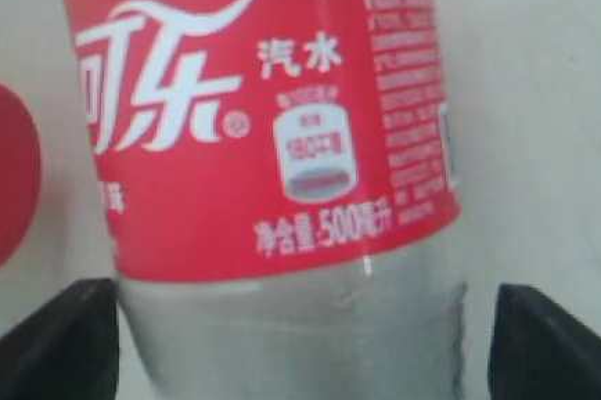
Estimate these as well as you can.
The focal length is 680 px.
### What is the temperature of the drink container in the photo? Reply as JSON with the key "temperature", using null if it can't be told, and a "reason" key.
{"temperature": null, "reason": "A photo can't show how warm or cold it is."}

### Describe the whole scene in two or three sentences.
A clear plastic bottle with a red label and white Chinese writing fills the middle of a slightly blurry close-up. Dark gripper tips show at the lower left and lower right, and part of a red rounded object is at the left edge. The background is a plain pale surface.

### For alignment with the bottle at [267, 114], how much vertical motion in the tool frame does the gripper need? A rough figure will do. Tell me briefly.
Nudge it 2 inches up.

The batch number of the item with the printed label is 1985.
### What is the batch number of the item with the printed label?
Its batch number is 1985.

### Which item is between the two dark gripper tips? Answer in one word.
Bottle

